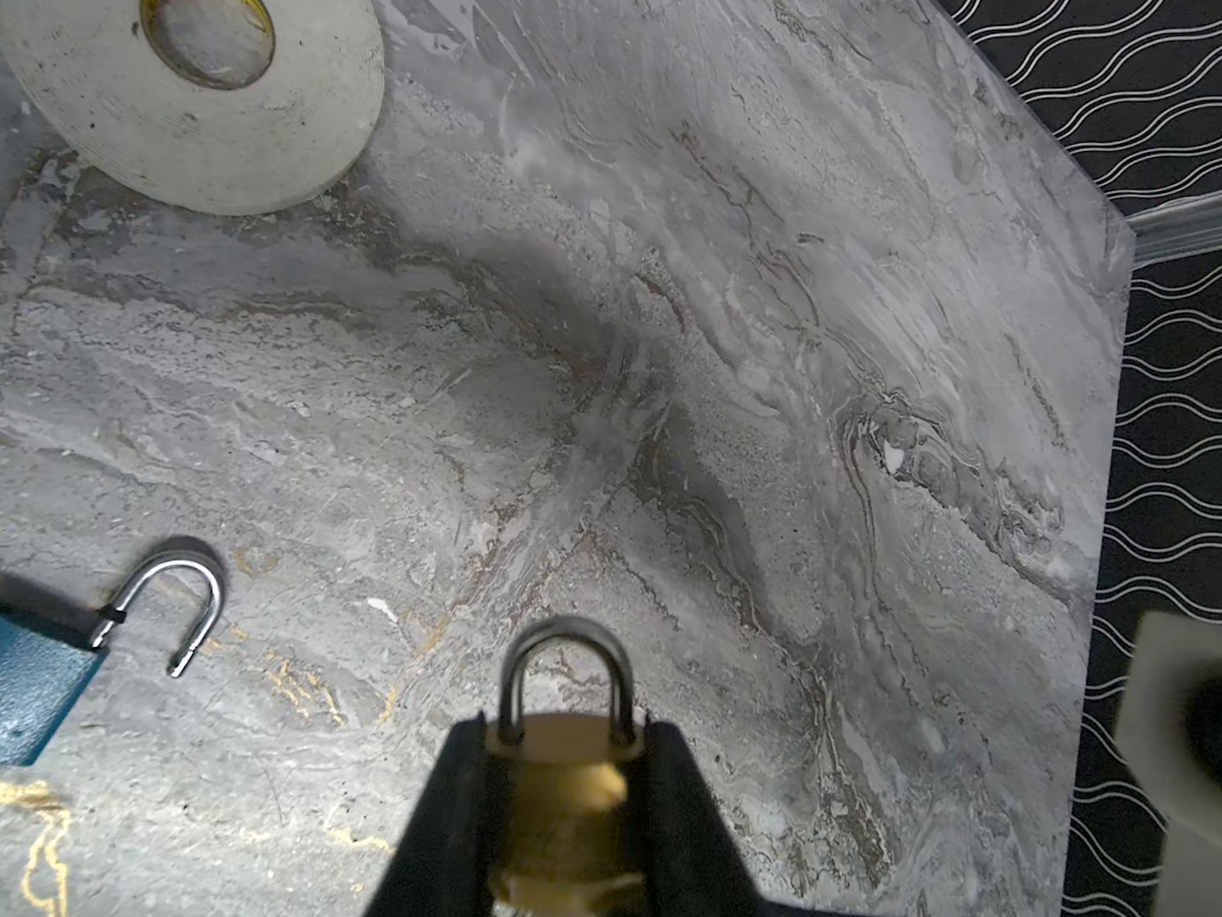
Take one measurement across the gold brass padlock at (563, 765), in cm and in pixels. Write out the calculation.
Actual span ~ 2.0 cm
Endpoints: (492, 767), (638, 764)
Span in the image = sqrt((638 - 492)**2 + (767 - 764)**2) = 146 px
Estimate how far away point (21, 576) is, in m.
0.19
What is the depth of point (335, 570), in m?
0.23
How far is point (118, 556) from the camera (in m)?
0.20
